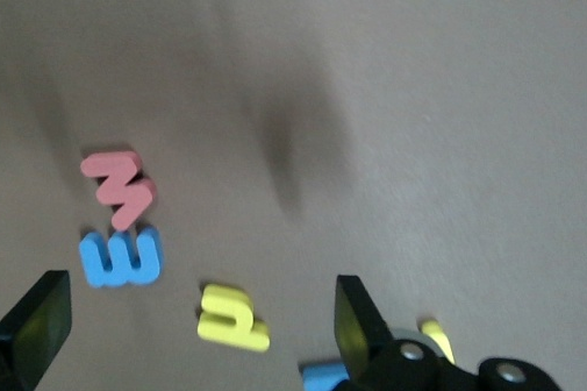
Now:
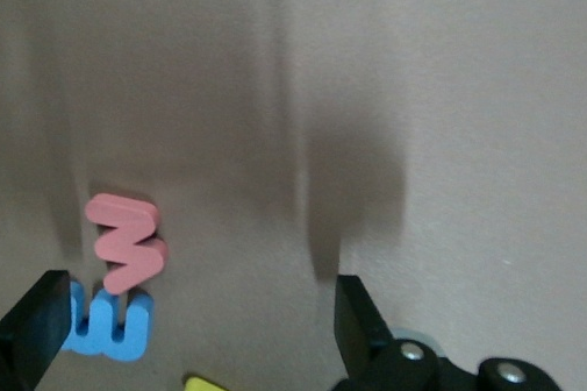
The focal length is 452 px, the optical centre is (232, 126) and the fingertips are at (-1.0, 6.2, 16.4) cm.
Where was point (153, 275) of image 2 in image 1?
[148, 207]
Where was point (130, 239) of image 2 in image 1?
[121, 182]
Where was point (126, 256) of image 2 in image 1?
[122, 197]
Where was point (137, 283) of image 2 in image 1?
[138, 216]
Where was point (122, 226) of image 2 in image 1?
[112, 173]
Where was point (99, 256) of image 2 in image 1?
[102, 202]
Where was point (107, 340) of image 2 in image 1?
[128, 269]
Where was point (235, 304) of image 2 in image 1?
[223, 221]
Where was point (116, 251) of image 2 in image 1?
[114, 195]
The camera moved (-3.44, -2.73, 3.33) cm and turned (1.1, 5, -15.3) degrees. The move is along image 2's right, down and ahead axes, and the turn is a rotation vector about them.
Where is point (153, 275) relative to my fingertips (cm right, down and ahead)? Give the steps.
Same point in image 1: (148, 207)
Lens distortion: small
Without the rotation = (148, 207) rotated by (-1.1, -5, 15.3) degrees = (86, 187)
Shift in y = 187 - 275 = -88 px
Pixels from centre = 187 - 126 = 61 px
Depth = (focal length × move down - pixels from centre × move ahead) / shift = (452 × (-2.73) - 61 × 3.33) / (-88) = (-1233.96 - 203.13) / (-88) = -1437.09 / (-88) = 16.3 cm
Right of the camera = (x - centre x) × depth / focal length = (153 - 232) × 16.3 / 452 = -2.8 cm
Down from the camera = (y - centre y) × depth / focal length = (275 - 126) × 16.3 / 452 = 5.4 cm
From the fingertips = (right, down, depth) - fingertips = (-2.8, 5.4, 16.3) - (-1.0, 6.2, 16.4) = (-1.8, -0.8, -0.1) cm
Would the fingertips close on that exact spot? yes
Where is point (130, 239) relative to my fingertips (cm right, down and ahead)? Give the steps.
Same point in image 1: (121, 182)
Lens distortion: small
Without the rotation = (121, 182) rotated by (-1.1, -5, 15.3) degrees = (66, 155)
Shift in y = 155 - 239 = -84 px
Pixels from centre = 155 - 126 = 29 px
Depth = (focal length × move down - pixels from centre × move ahead) / shift = (452 × (-2.73) - 29 × 3.33) / (-84) = (-1233.96 - 96.57) / (-84) = -1330.53 / (-84) = 15.8 cm
Right of the camera = (x - centre x) × depth / focal length = (130 - 232) × 15.8 / 452 = -3.6 cm
Down from the camera = (y - centre y) × depth / focal length = (239 - 126) × 15.8 / 452 = 4.0 cm
From the fingertips = (right, down, depth) - fingertips = (-3.6, 4.0, 15.8) - (-1.0, 6.2, 16.4) = (-2.6, -2.2, -0.6) cm
Would the fingertips close on that exact spot? no
